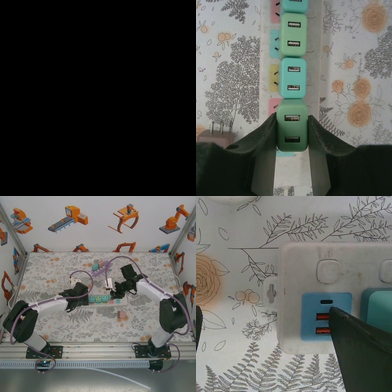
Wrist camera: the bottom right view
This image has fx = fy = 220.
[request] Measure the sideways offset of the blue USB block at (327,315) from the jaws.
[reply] 4.2 centimeters to the right
